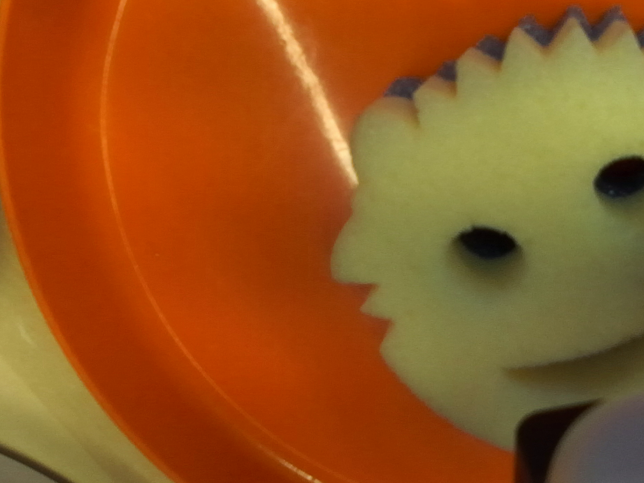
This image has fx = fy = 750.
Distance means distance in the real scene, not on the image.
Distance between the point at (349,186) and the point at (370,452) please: 8.8 centimeters
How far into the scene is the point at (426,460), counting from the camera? 23.5 centimeters
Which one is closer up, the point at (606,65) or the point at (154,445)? the point at (606,65)
